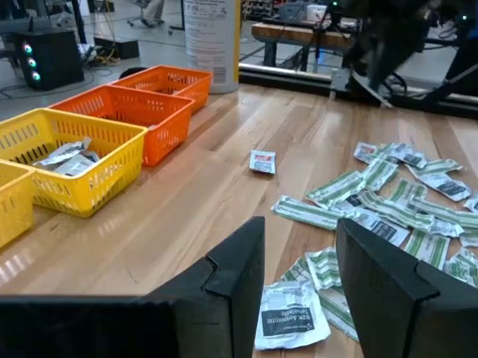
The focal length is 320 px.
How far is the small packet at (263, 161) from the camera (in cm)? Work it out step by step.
Actual size ≈ 3.4 cm
Edges: (250, 160), (274, 163)
Size in the image = √((274 - 250)² + (163 - 160)²) = 24 px
Distance from the camera = focal length × actual size / size in the image = 320 × 3.4 / 24 = 45.3 cm
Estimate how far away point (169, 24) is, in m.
4.49
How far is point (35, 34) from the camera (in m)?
2.73
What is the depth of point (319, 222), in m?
0.33
